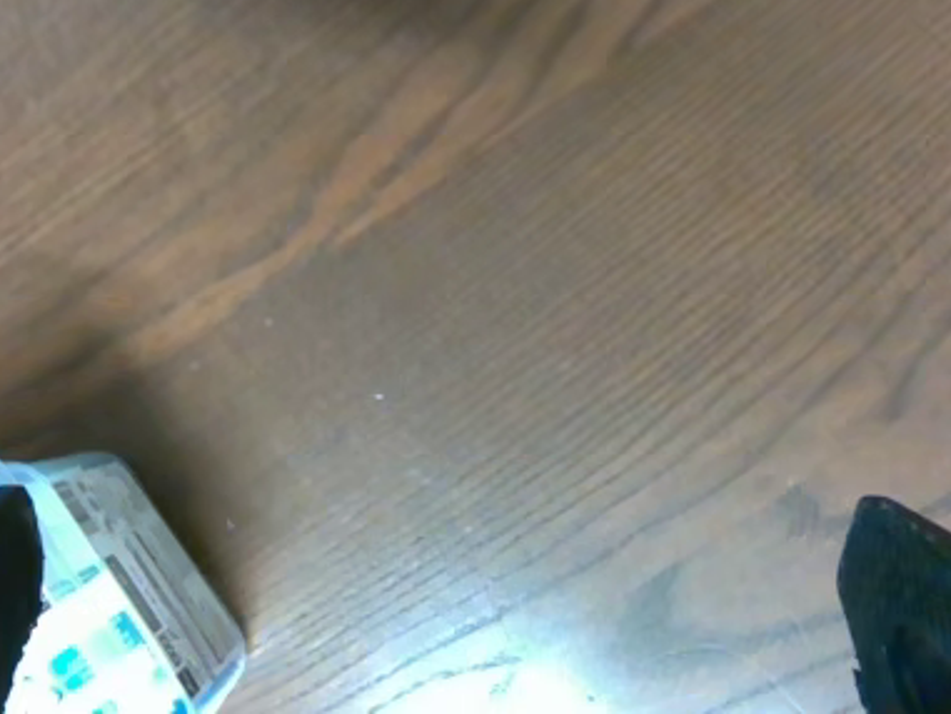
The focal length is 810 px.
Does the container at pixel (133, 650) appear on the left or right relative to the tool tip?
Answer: Left for the container at pixel (133, 650).
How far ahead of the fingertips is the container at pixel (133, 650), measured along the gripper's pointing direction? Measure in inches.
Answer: 4.8 in forward.
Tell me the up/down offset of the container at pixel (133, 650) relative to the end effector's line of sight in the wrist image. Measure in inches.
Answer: Moving 6.5 in down aligns it.
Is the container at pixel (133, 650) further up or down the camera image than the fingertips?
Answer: The container at pixel (133, 650) is further down in the camera image.
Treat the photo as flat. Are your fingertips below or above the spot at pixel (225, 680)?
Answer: In the photo, the fingertips are above the spot at pixel (225, 680).
